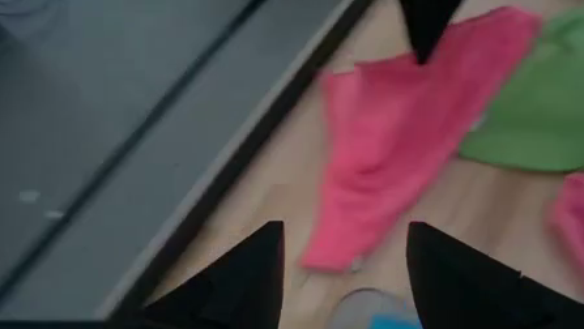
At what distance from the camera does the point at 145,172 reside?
1.643m

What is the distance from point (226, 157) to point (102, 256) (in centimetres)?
121.2

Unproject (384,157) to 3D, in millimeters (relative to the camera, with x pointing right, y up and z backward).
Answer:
(99, 7, -446)

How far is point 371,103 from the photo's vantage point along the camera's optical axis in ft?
1.566

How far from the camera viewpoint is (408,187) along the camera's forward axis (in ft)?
1.378

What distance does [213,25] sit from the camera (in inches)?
78.34

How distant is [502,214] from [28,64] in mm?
2391

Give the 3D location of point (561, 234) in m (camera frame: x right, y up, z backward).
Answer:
(0.249, -0.065, -0.374)

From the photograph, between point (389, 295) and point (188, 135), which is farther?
point (188, 135)

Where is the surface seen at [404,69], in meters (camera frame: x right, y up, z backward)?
(0.127, 0.107, -0.473)

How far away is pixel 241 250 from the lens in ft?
0.282

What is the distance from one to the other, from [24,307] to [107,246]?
33.7cm

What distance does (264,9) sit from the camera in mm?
1959

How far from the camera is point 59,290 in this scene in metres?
1.479

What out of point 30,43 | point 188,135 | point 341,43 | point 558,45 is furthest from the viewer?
point 30,43

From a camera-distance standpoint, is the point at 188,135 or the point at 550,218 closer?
the point at 550,218

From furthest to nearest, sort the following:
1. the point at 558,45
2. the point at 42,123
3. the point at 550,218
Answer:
the point at 42,123 → the point at 558,45 → the point at 550,218

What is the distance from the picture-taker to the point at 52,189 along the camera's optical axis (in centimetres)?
171.5

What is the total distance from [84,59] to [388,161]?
204.0 cm

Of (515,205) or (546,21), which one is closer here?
(515,205)

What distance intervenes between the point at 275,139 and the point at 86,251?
129.0 centimetres

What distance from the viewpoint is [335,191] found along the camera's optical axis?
0.441 meters

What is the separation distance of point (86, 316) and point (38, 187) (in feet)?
2.069
